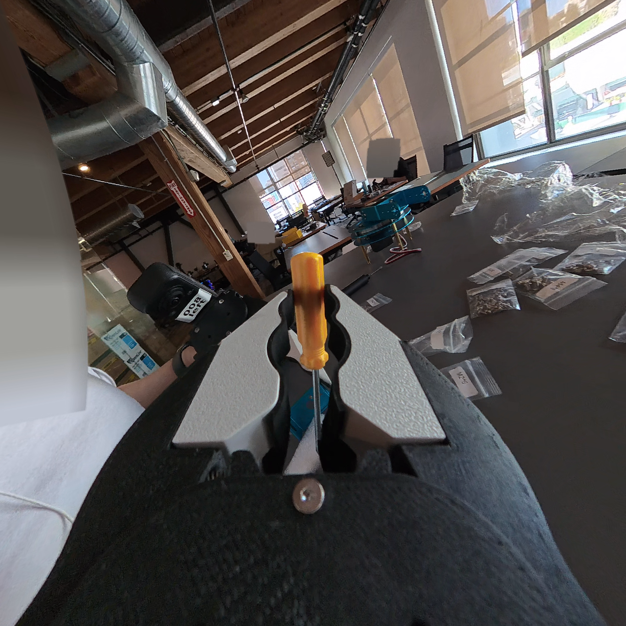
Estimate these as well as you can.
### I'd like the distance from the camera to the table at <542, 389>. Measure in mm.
~170 millimeters

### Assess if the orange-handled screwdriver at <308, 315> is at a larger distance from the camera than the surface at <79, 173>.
no

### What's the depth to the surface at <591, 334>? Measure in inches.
~7.3 inches

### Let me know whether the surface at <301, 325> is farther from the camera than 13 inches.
no

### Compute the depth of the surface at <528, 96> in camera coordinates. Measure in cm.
~334.2 centimeters

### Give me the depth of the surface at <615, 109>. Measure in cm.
~271.4 centimeters

